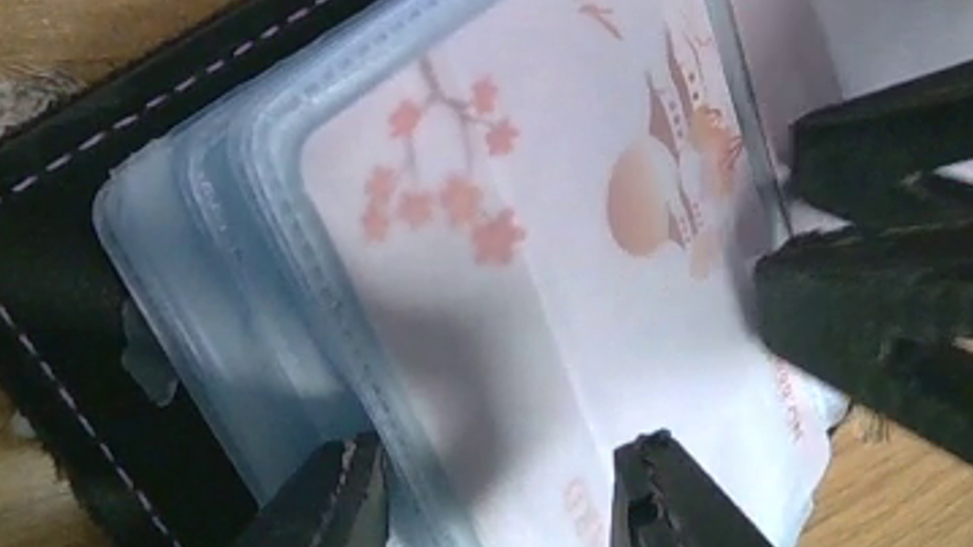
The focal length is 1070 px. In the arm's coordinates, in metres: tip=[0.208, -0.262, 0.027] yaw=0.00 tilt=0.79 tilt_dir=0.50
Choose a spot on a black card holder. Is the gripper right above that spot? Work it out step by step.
Black card holder: pixel (1, 238)
Spot straight below the gripper: (464, 491)
Error right in the image ≈ -0.036 m
Error up in the image ≈ 0.027 m
Image right, in the arm's axes = (cos(yaw), sin(yaw)) = (cos(0.00), sin(0.00)) = (1.000, 0.000)
Image up, in the arm's axes = (-sin(yaw), cos(yaw)) = (0.000, 1.000)
Move = error right * image right + error up * image up = -0.036 * (1.000, 0.000) + 0.027 * (0.000, 1.000) = (-0.036, 0.027) m
Target = tip + move = (0.208, -0.262) + (-0.036, 0.027) = (0.172, -0.235) m
Length of the move = sqrt((-0.036)^2 + 0.027^2) = 0.045 m
Lined up (within 0.02 m)? 0.045 >= 0.02, so no
